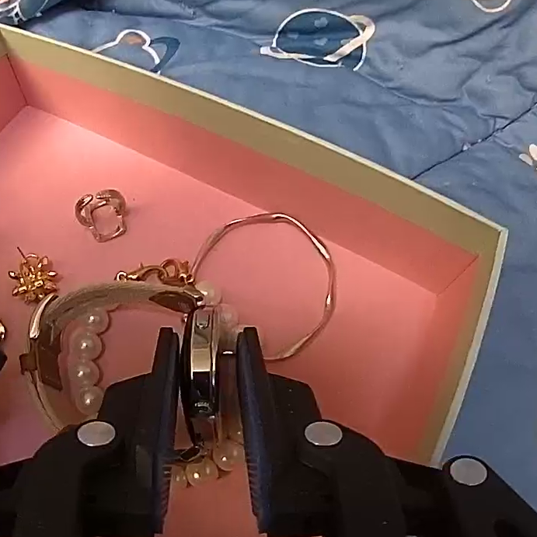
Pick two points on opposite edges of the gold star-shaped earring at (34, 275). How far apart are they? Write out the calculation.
Actual size: about 1.8 cm
Opposite edges: (26, 302), (41, 255)
Apparent size = sqrt((41 - 26)^2 + (302 - 255)^2) = 49 px
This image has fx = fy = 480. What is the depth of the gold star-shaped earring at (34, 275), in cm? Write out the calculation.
Depth = focal length * actual size / apparent size = 480 * 1.8 / 49 = 17.6 cm
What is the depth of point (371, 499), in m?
0.06
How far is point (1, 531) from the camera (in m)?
0.06
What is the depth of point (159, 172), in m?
0.19
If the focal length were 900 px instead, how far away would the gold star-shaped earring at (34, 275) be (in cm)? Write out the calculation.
Depth = focal length * actual size / apparent size = 900 * 1.8 / 49 = 33.1 cm
